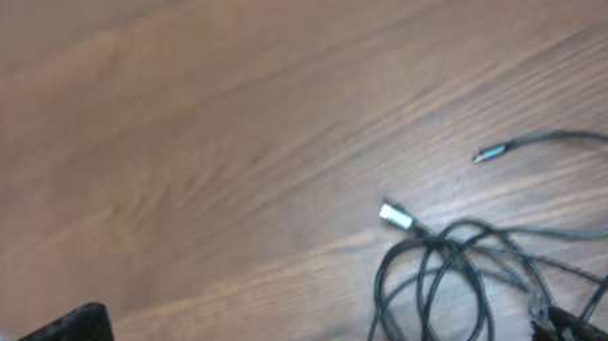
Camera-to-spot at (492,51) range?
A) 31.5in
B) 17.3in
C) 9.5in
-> B) 17.3in
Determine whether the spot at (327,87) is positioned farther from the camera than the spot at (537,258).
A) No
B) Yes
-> B) Yes
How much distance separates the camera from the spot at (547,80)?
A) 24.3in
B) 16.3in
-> B) 16.3in
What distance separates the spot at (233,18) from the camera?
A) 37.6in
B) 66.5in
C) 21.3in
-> C) 21.3in
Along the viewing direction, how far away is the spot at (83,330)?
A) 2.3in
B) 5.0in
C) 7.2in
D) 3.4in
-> D) 3.4in
